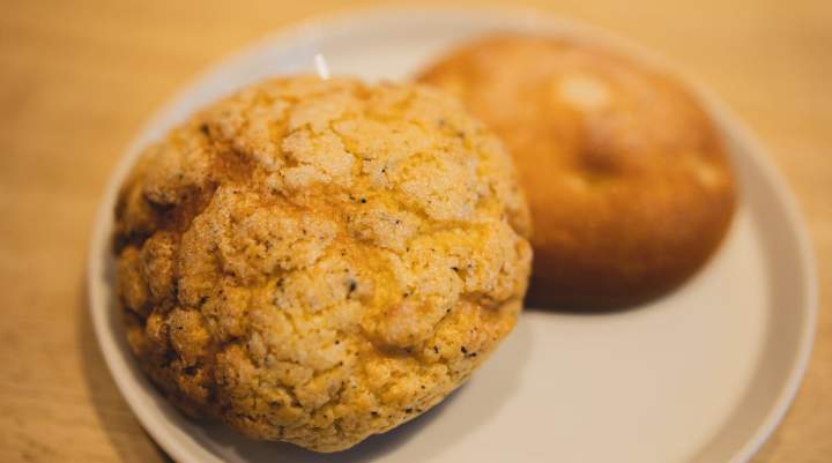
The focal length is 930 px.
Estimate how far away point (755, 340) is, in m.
0.271
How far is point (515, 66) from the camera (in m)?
0.298
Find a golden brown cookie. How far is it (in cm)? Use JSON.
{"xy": [319, 258], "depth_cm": 21.3}
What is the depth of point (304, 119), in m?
0.235
